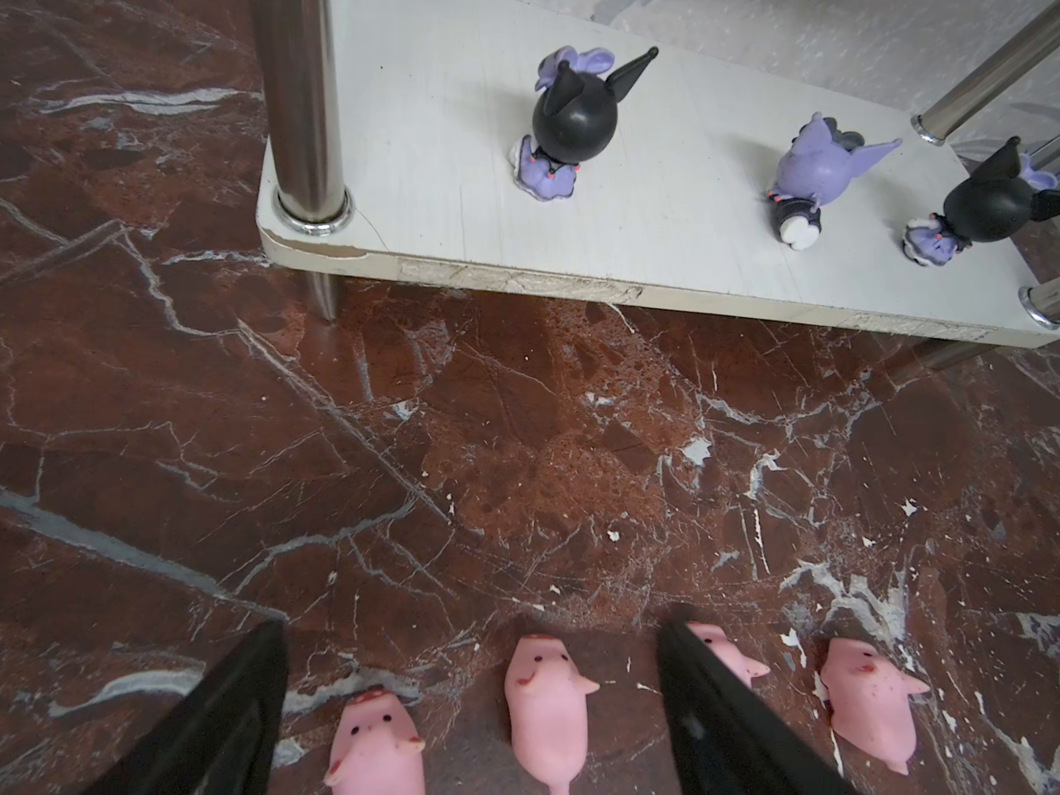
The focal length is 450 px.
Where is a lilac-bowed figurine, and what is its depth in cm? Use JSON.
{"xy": [574, 114], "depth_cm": 18.0}
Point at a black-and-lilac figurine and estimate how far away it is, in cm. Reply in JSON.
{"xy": [826, 158], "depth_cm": 23.3}
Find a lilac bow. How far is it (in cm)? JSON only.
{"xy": [596, 59], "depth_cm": 18.2}
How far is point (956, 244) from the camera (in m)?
0.264
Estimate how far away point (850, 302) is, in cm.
24.8
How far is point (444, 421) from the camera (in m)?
0.230
